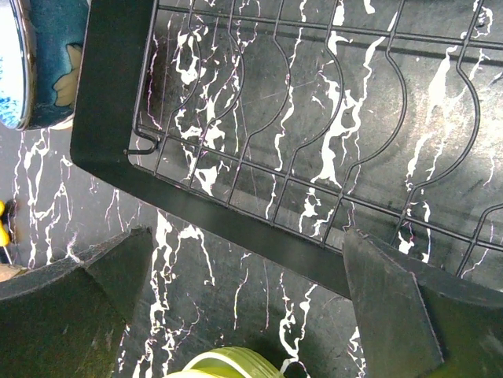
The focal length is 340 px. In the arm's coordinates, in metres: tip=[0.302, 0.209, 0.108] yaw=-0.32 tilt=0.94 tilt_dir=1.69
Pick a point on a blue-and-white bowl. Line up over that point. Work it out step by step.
Blue-and-white bowl: pixel (27, 33)
Where the gripper would land: (319, 211)
Error right in the image ≈ -0.139 m
Error up in the image ≈ 0.109 m
Image right, in the arm's axes = (cos(yaw), sin(yaw)) = (cos(-0.32), sin(-0.32)) = (0.949, -0.315)
Image up, in the arm's axes = (-sin(yaw), cos(yaw)) = (0.315, 0.949)
Move = error right · image right + error up · image up = -0.139 · (0.949, -0.315) + 0.109 · (0.315, 0.949) = (-0.098, 0.147) m
Goal = tip + move = (0.302, 0.209) + (-0.098, 0.147) = (0.204, 0.356) m
Distance to move = √((-0.098)² + 0.147²) = 0.177 m
Lined up already (within 0.02 m)? 0.177 ≥ 0.02, so no
